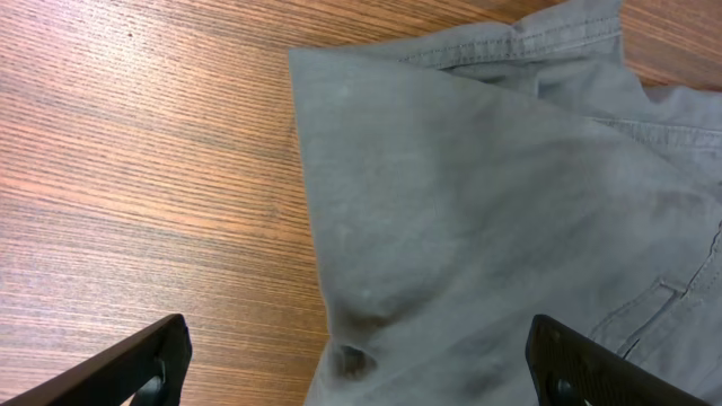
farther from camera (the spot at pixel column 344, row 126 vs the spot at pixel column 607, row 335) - The spot at pixel column 607, row 335.
